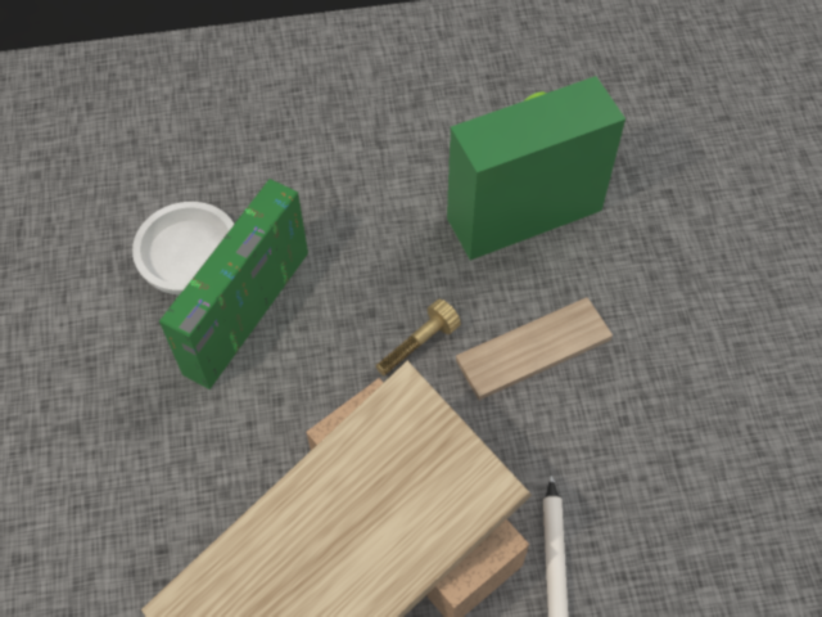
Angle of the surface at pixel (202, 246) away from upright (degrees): 90
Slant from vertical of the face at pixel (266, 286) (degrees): 0
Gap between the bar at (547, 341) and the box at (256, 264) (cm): 11
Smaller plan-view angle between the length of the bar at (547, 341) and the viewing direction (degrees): 64
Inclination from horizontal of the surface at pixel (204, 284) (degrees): 0
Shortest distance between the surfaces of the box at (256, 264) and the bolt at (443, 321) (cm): 7
